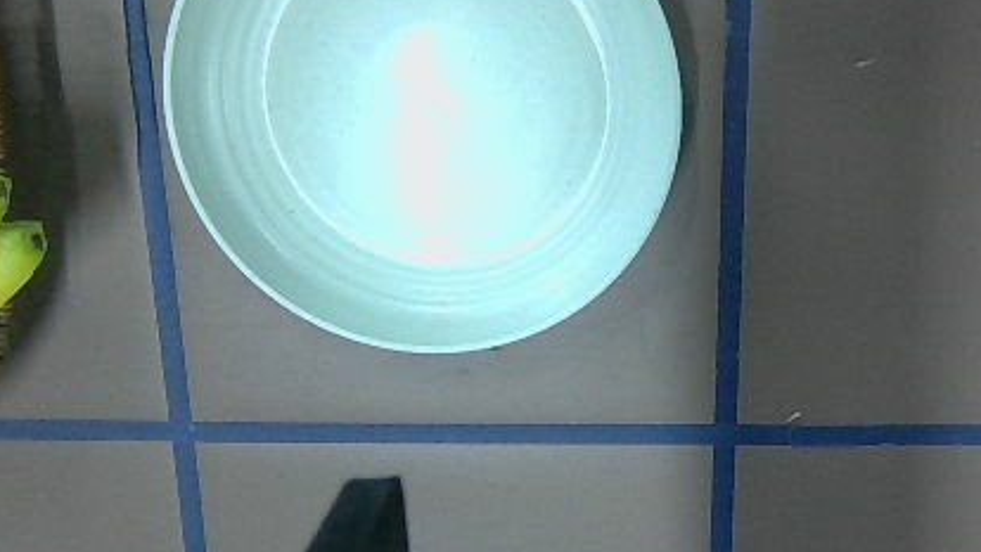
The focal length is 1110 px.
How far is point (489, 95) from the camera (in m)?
0.442
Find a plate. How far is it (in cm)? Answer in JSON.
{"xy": [427, 91], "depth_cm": 44.1}
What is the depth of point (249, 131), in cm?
44.1
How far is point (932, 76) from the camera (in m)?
0.446
